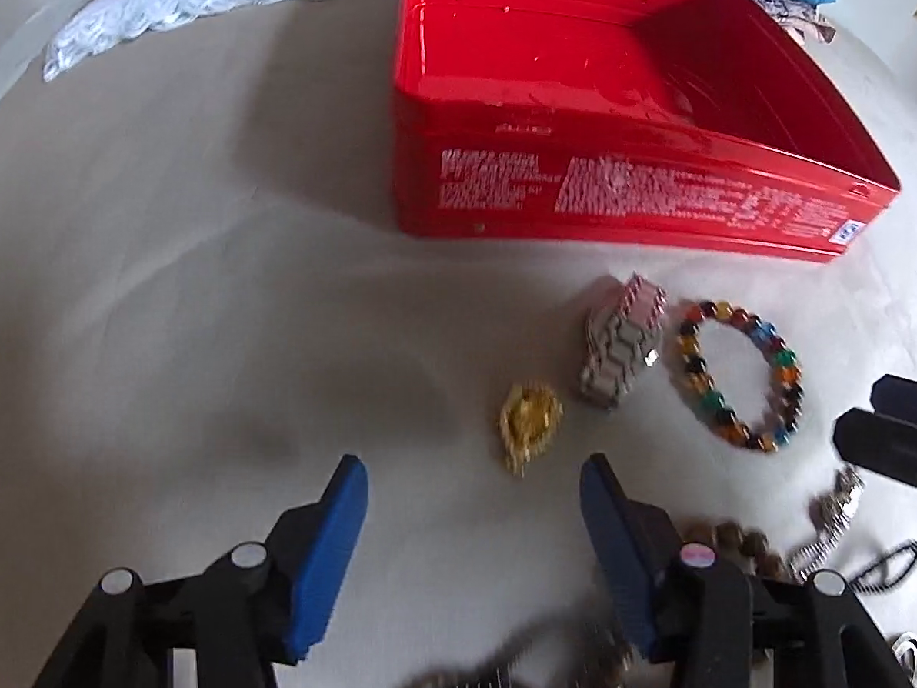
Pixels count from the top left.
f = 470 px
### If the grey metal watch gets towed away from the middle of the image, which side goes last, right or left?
Left.

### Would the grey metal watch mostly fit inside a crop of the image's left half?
No.

